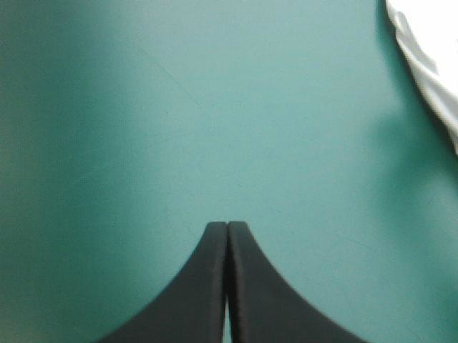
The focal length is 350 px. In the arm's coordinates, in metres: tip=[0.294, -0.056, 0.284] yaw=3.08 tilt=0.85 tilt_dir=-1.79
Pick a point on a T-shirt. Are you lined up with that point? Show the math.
T-shirt: pixel (433, 64)
Going straight down, the gripper lands at: (188, 301)
Gap right in the image: about 0.300 m
Gap up in the image: about 0.272 m
Image right, in the arm's axes = (cos(yaw), sin(yaw)) = (cos(3.08), sin(3.08)) = (-0.998, 0.062)
Image up, in the arm's axes = (-sin(yaw), cos(yaw)) = (-0.062, -0.998)
Move = gap right * image right + gap up * image up = 0.300 * (-0.998, 0.062) + 0.272 * (-0.062, -0.998) = (-0.316, -0.253) m
Target = tip + move = (0.294, -0.056) + (-0.316, -0.253) = (-0.022, -0.309) m
Distance to move = sqrt((-0.316)^2 + (-0.253)^2) = 0.405 m
Lined up (within 0.02 m)? 0.405 >= 0.02, so no
